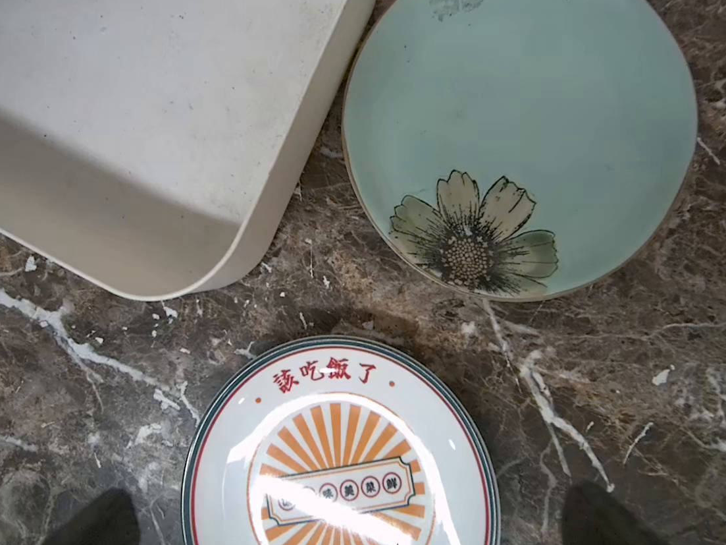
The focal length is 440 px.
### Pixel column 107, row 286 further away than the teal floral plate @ column 520, row 91? (yes/no)
no

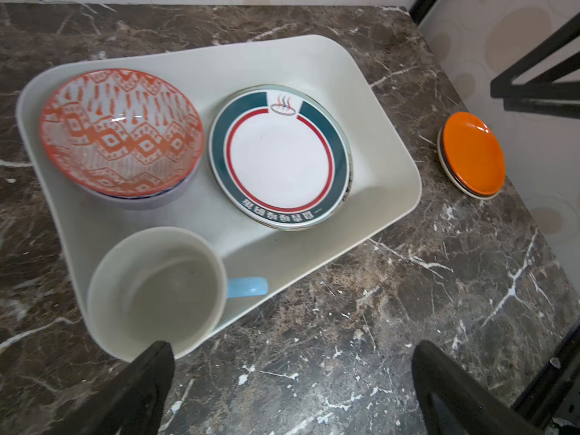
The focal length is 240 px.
### The red-white patterned bowl @ column 121, row 128 further away than the white plastic bin @ column 379, row 112? (yes/no)
no

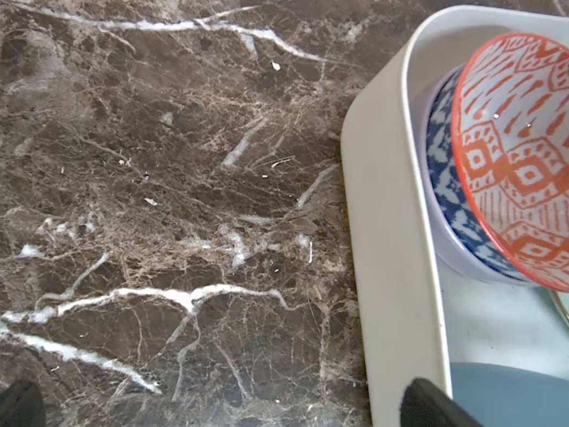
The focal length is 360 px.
### Pixel column 75, row 362 further away than pixel column 375, row 50? (yes/no)
no

